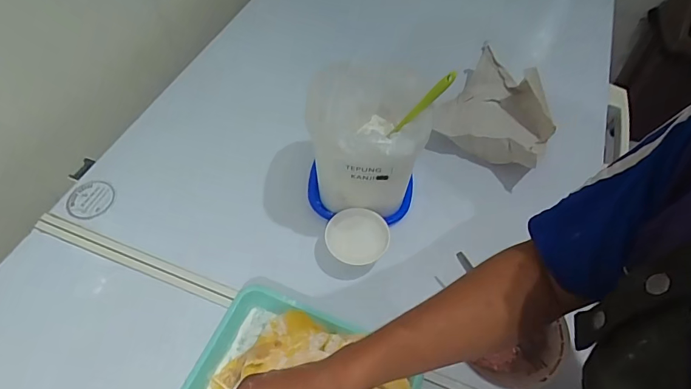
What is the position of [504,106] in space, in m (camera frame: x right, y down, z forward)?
(0.306, -0.170, 0.825)

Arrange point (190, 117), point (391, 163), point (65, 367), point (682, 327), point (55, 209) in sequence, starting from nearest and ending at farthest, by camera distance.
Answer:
point (682, 327) → point (391, 163) → point (65, 367) → point (55, 209) → point (190, 117)

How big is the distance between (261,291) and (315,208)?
162mm

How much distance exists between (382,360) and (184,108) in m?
0.594

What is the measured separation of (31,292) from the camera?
0.637 metres

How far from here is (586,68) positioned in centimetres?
113.8

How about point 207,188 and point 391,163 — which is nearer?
point 391,163

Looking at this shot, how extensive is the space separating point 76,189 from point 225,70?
335 mm

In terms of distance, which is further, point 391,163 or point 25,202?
point 25,202

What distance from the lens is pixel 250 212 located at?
777mm

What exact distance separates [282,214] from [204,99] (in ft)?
0.840

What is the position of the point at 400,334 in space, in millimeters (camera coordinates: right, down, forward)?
(51, 130, 398)

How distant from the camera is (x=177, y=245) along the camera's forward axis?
0.711m

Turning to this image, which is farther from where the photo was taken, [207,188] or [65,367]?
[207,188]

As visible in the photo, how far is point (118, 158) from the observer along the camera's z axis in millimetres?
742

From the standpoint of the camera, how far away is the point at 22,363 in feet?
1.929

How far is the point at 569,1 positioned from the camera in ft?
3.458

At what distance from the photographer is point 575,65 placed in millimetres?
1127

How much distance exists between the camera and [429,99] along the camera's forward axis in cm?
54.5

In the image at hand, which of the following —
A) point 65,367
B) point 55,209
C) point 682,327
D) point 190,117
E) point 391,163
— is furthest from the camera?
point 190,117

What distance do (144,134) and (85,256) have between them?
9.00 inches

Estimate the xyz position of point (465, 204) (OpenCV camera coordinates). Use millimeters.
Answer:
(198, 17, 706)

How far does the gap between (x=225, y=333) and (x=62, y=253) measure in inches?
12.53
